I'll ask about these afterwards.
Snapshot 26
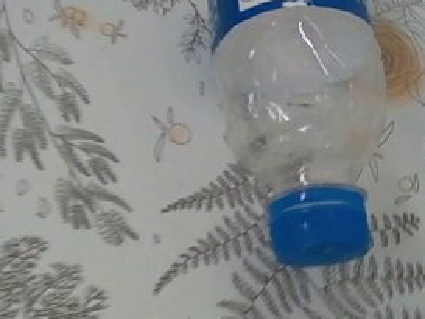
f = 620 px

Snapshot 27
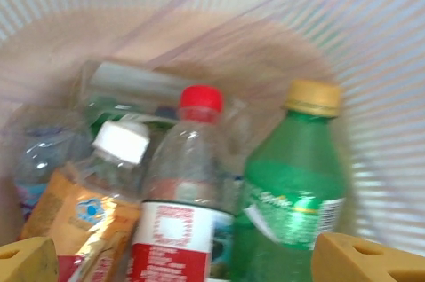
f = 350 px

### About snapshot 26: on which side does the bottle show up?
right

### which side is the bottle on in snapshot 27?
right

